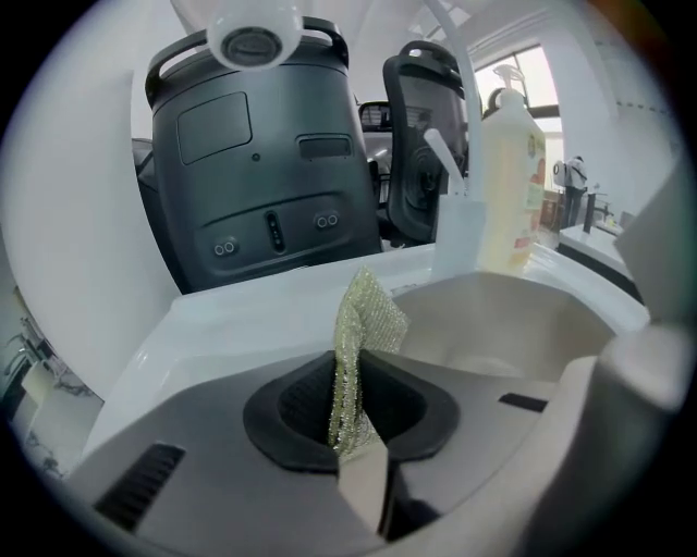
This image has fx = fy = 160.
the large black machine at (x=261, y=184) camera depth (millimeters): 279
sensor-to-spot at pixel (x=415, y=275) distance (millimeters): 196
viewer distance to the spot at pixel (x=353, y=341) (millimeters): 99
